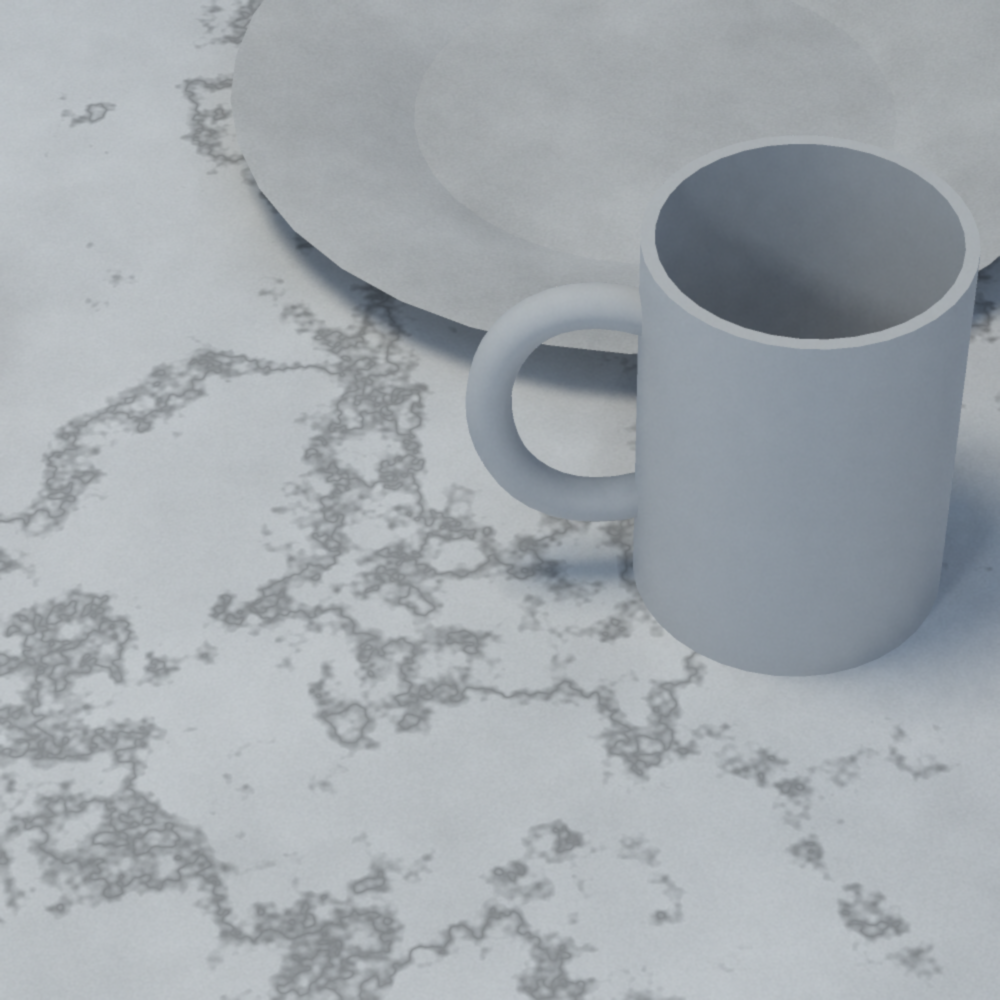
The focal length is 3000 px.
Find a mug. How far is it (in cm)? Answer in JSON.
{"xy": [764, 431], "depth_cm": 60.5}
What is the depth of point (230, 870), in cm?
61.7
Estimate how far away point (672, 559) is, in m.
0.647
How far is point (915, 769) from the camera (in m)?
0.634
